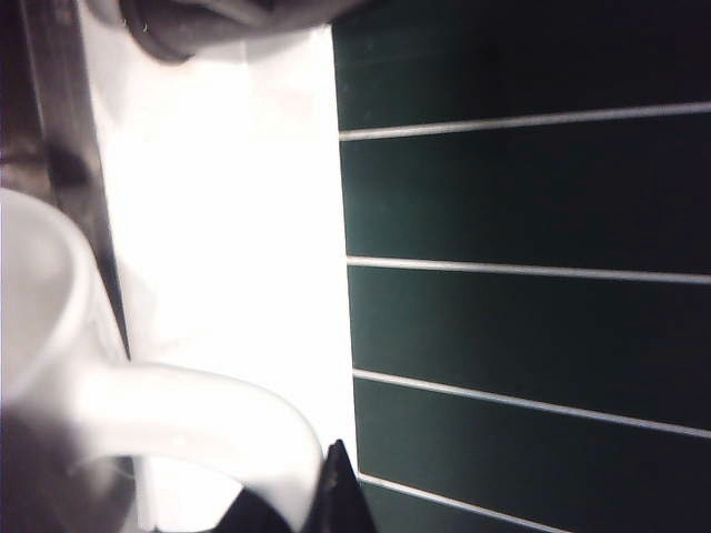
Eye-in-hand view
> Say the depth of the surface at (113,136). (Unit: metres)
about 0.239 m
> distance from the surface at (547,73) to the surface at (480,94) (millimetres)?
about 33 mm
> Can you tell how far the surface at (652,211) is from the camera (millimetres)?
about 236 mm
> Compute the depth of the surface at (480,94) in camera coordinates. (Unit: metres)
about 0.263 m
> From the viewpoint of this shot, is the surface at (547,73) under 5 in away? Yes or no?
no
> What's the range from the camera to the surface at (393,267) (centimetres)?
about 30.4 cm
